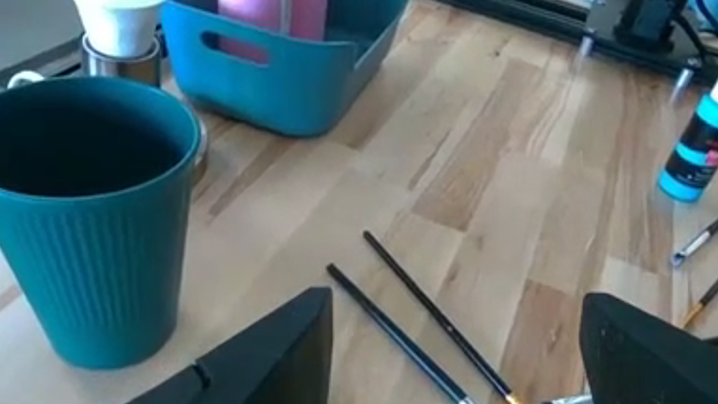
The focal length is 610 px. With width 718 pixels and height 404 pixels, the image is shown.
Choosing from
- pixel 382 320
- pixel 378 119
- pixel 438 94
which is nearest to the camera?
pixel 382 320

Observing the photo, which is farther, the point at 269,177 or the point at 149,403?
the point at 269,177

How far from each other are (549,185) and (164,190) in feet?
0.977

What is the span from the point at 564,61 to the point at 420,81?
185 mm

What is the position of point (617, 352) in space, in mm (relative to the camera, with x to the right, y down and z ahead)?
(39, 23, 87)

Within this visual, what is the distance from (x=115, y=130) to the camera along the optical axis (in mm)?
265

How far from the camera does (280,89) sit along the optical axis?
402mm

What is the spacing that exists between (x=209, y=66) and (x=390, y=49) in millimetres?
175

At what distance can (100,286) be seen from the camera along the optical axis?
0.234 meters

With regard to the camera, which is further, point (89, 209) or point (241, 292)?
point (241, 292)

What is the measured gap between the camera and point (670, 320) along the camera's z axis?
340 mm

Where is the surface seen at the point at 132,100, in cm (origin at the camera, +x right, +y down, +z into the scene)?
(-9.2, -4.1, 25.7)

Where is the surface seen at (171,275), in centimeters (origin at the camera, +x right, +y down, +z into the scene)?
(-7.7, 3.1, 25.9)

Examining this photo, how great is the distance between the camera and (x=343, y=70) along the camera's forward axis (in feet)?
1.316

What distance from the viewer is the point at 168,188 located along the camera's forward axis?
0.221m

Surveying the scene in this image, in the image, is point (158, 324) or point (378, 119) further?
point (378, 119)

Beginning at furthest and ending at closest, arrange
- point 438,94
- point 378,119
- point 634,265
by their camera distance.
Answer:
point 438,94 → point 378,119 → point 634,265

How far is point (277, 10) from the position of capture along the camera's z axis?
0.403 m

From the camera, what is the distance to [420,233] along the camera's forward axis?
0.371 metres

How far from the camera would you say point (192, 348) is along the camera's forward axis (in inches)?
11.25

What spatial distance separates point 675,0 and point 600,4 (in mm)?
96

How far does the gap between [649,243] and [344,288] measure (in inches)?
8.47

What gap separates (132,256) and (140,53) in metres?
0.142
